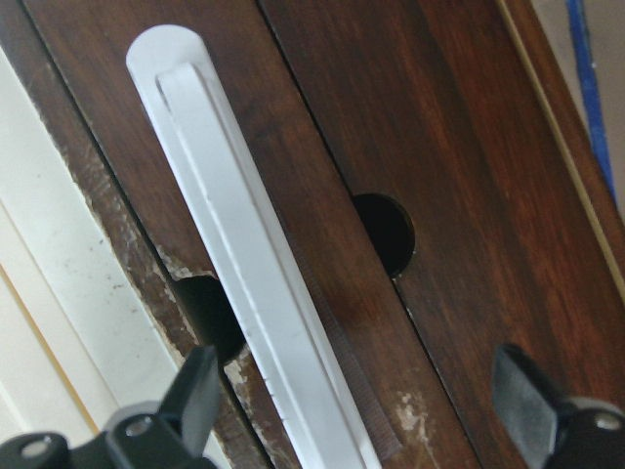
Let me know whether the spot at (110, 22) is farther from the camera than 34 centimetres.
No.
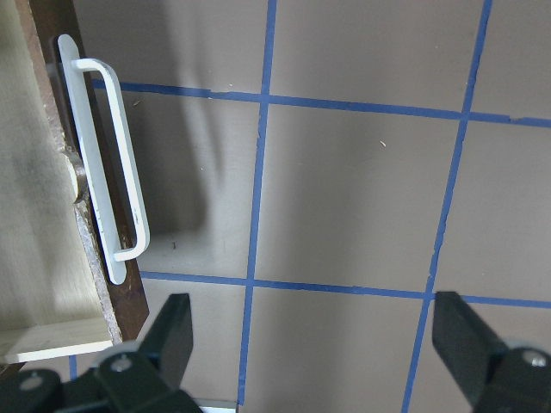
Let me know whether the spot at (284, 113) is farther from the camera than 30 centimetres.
Yes.
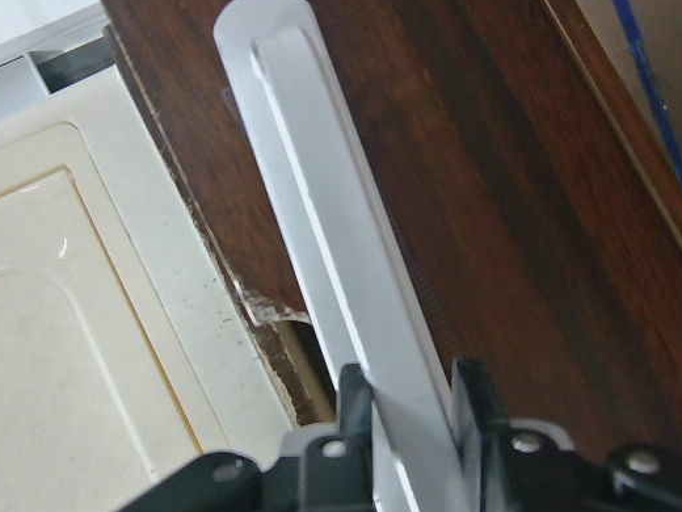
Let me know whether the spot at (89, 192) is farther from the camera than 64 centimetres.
No.
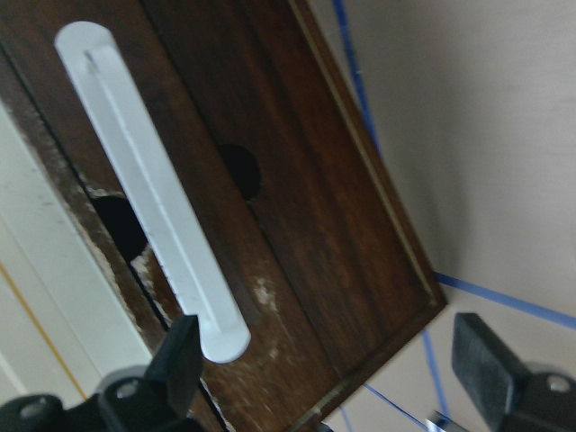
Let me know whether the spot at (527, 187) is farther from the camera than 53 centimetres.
No.
